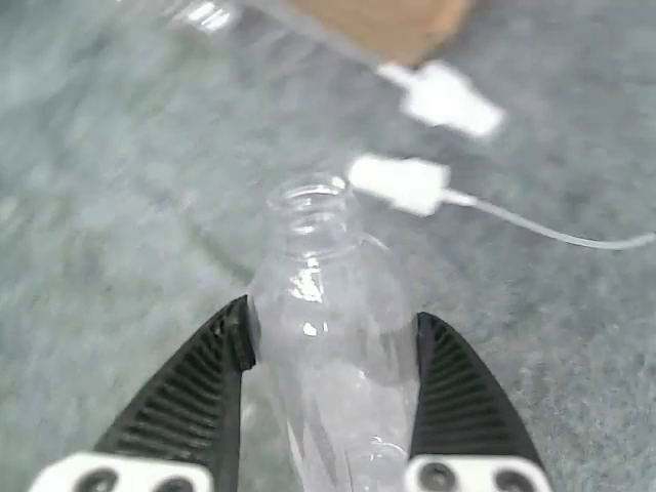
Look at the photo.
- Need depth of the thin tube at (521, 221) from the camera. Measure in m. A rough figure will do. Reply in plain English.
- It's 0.23 meters away.
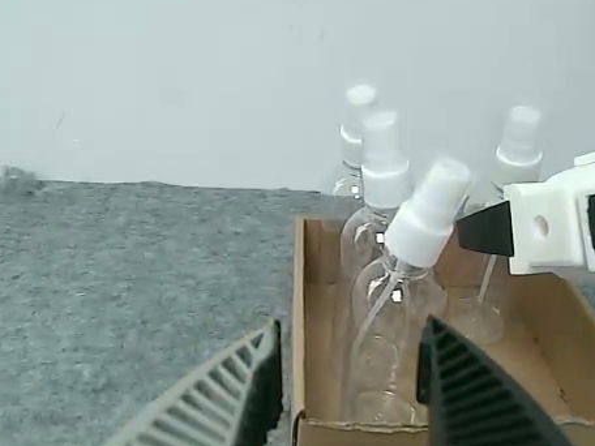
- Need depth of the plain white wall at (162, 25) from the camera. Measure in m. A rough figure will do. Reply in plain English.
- It's 0.45 meters away.
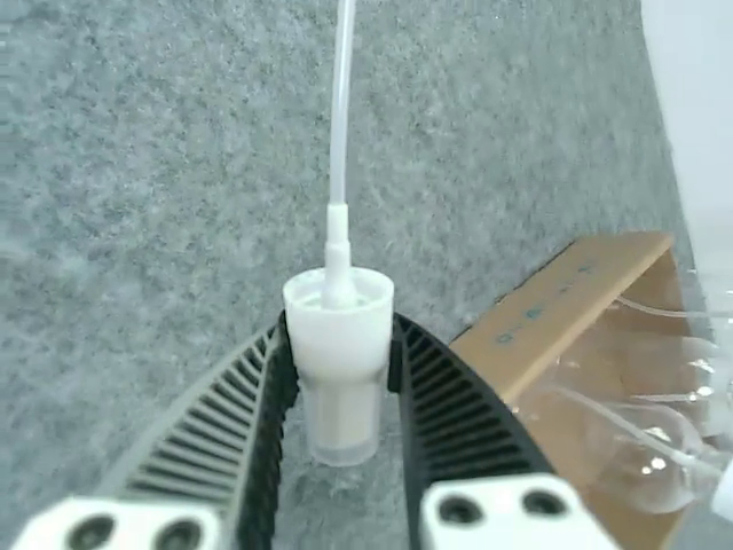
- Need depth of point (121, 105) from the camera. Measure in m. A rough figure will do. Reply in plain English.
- It's 0.18 meters away.
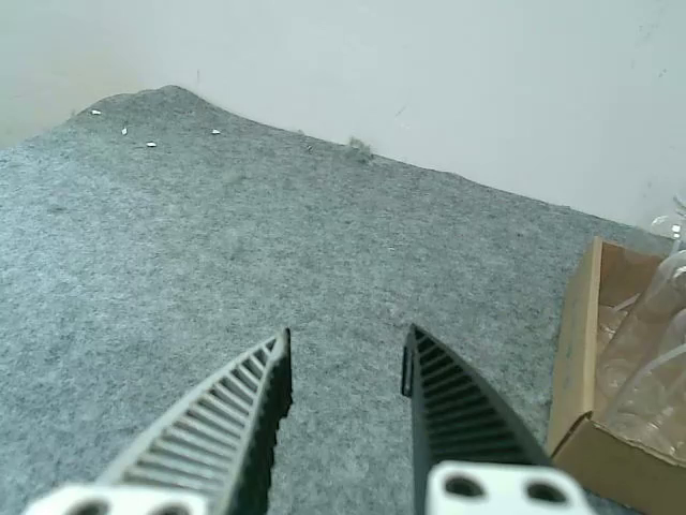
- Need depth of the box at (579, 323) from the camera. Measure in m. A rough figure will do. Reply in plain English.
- It's 0.30 meters away.
